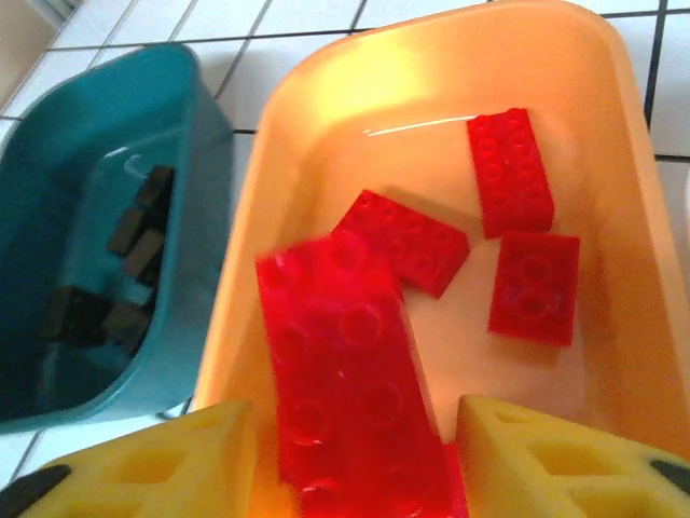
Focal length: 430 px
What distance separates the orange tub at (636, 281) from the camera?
0.142 metres

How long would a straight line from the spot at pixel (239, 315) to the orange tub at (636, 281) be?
0.152 metres

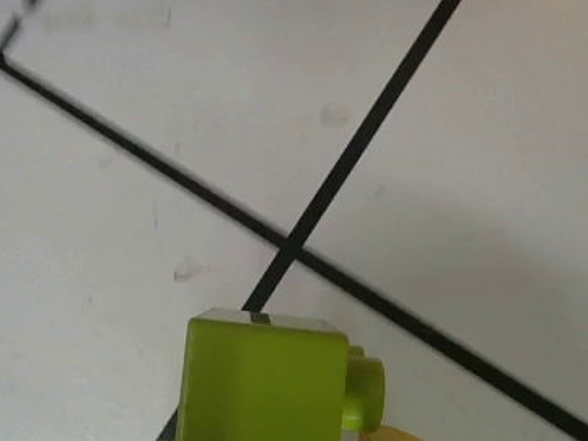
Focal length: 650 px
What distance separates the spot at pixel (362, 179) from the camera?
0.140 metres

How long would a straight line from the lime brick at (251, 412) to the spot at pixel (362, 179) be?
0.079 metres

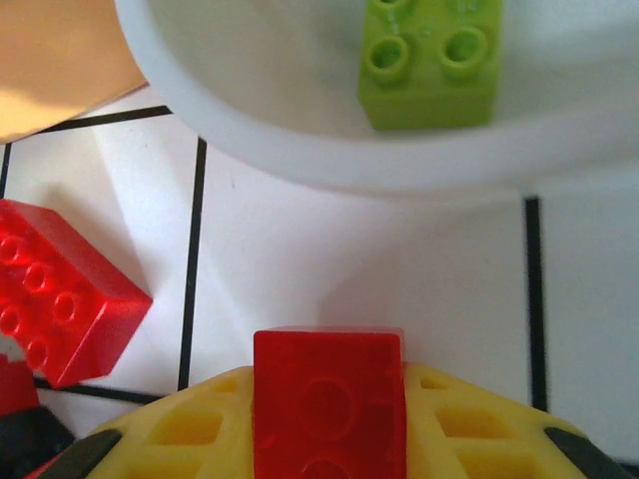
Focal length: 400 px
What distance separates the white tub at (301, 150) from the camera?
0.048 metres

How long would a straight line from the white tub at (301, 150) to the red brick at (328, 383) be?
0.051 metres

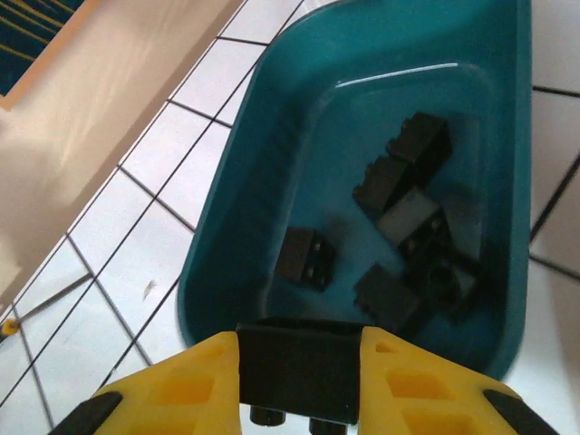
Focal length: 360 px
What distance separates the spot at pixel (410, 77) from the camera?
0.260 metres

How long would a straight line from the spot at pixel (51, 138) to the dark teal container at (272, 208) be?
0.341 metres

